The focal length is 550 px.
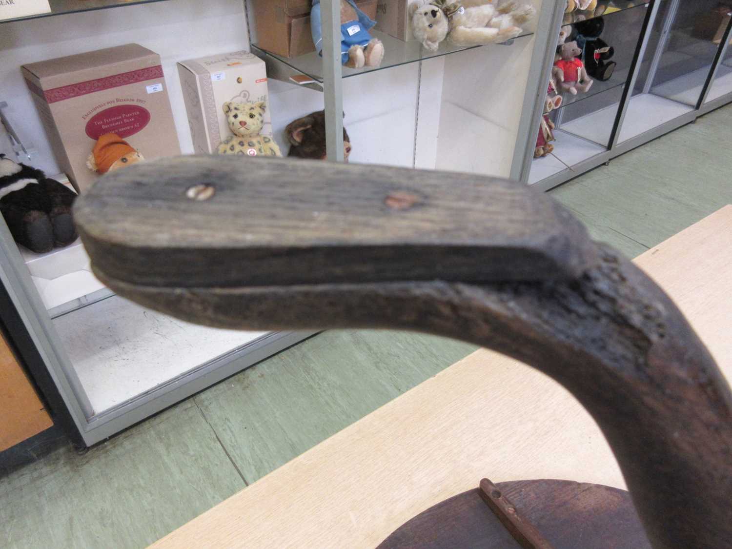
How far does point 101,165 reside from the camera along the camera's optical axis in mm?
1215

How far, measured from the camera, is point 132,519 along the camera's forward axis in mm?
1238

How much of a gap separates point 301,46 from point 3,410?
111 cm

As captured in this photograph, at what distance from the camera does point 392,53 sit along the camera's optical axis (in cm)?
157

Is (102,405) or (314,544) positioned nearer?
(314,544)

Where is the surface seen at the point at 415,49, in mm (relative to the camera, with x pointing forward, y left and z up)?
(1618, -146, 663)

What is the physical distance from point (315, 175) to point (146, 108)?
3.83ft

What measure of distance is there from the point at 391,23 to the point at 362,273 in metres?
1.57

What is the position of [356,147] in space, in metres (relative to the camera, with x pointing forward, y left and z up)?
(1.97, 0.03, 0.46)

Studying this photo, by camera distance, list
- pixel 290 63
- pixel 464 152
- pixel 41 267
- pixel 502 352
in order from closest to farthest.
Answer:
pixel 502 352, pixel 41 267, pixel 290 63, pixel 464 152

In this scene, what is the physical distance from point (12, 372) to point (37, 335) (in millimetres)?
112

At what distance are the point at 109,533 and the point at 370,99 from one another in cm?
147

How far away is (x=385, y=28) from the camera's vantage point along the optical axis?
1.66 m

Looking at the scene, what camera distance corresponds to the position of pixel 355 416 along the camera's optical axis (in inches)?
57.3

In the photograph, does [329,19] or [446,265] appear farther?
[329,19]

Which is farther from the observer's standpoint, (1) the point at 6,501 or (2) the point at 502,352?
(1) the point at 6,501

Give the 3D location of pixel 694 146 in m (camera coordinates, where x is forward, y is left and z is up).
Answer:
(2.83, -1.70, 0.66)

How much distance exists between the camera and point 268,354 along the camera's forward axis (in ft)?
5.28

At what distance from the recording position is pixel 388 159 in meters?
2.09

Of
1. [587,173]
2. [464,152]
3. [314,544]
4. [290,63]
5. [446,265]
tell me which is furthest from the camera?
[587,173]

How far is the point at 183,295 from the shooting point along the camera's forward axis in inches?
10.0

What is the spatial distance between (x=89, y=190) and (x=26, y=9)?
959mm

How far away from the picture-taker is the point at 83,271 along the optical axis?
4.15ft
